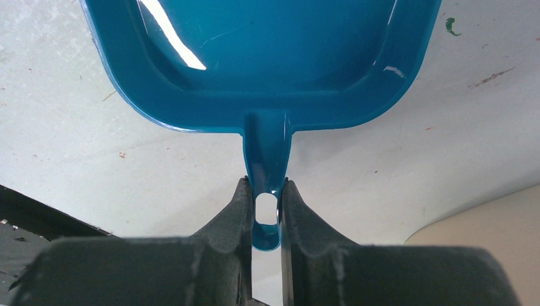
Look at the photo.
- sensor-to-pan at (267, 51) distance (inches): 4.9
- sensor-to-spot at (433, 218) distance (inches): 9.7
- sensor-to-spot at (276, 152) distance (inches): 4.9
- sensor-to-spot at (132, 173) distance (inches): 6.6
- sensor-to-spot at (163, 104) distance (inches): 4.5
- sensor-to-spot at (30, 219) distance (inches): 7.3
